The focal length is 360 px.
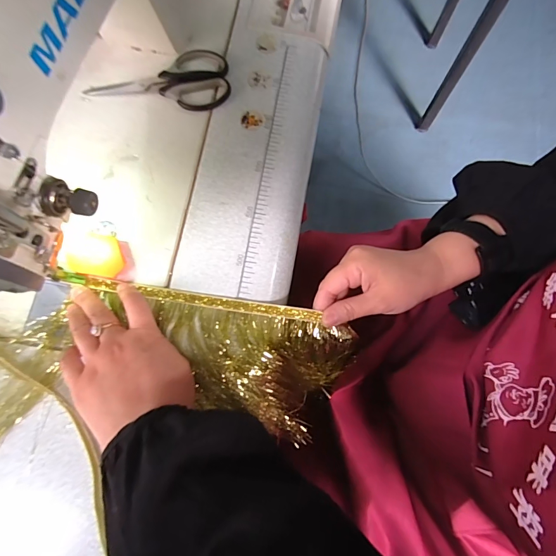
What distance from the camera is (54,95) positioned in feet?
0.680

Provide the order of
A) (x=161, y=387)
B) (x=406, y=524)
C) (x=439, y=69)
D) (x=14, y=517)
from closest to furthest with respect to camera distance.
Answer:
1. (x=161, y=387)
2. (x=14, y=517)
3. (x=406, y=524)
4. (x=439, y=69)

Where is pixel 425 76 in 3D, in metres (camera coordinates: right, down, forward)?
(0.464, -0.631, 1.120)

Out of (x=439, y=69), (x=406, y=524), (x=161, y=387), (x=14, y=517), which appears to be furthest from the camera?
(x=439, y=69)

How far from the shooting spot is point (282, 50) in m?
0.394

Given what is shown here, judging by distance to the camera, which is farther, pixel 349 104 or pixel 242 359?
pixel 349 104

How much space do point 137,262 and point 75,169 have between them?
0.120 m

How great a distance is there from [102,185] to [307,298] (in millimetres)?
270

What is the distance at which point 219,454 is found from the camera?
0.242 meters

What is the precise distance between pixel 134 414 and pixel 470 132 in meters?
1.278

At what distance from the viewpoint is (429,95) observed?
1104 millimetres

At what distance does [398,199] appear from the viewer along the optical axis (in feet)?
3.515

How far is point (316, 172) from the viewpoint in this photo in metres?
1.092

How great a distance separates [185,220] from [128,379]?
15.9cm

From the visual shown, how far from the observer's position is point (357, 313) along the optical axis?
322 mm

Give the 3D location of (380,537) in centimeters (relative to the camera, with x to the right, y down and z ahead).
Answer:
(11.0, 27.9, 38.3)

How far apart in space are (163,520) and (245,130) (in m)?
0.338

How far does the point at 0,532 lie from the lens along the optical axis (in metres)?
0.285

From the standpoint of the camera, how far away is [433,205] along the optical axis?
106.9cm

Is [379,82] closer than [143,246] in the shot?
No

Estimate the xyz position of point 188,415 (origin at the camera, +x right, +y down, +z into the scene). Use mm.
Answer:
(-59, 91, 236)

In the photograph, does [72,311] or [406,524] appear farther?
[406,524]

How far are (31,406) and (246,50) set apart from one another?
1.344ft
